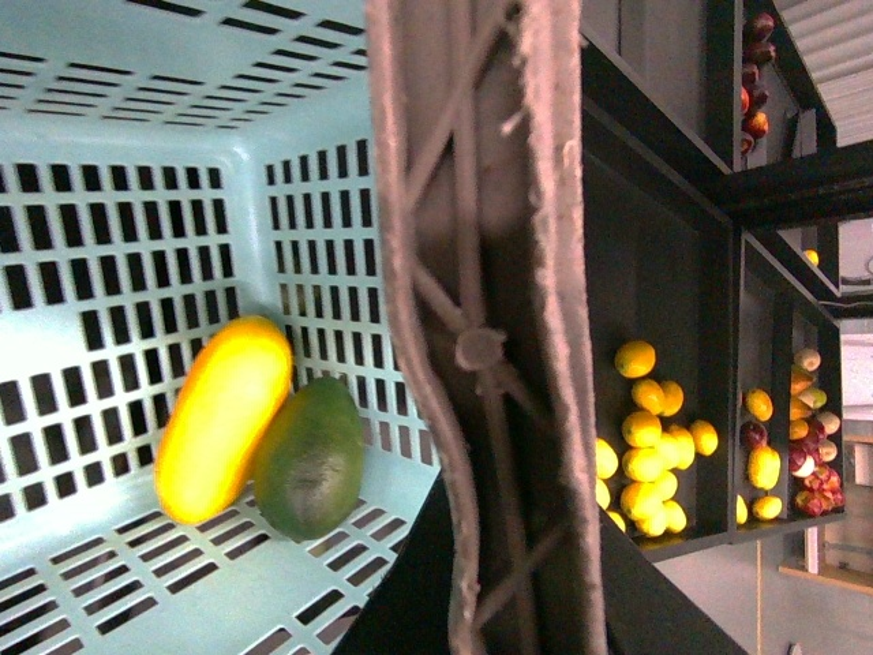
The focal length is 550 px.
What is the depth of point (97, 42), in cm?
17.3
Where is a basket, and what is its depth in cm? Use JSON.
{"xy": [124, 246], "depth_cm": 28.1}
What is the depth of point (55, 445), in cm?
27.3
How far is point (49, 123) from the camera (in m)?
0.24
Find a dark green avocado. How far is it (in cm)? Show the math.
Pixel: (311, 457)
Endpoints: (295, 540), (325, 375)
Size in pixels = sqrt((325 - 295)**2 + (540 - 375)**2) = 168 px
True size ~ 9.0 cm
Distance = focal length * true size / size in pixels = 550 * 9.0 / 168 = 29.5 cm
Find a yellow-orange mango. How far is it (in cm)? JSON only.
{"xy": [225, 416], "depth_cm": 27.7}
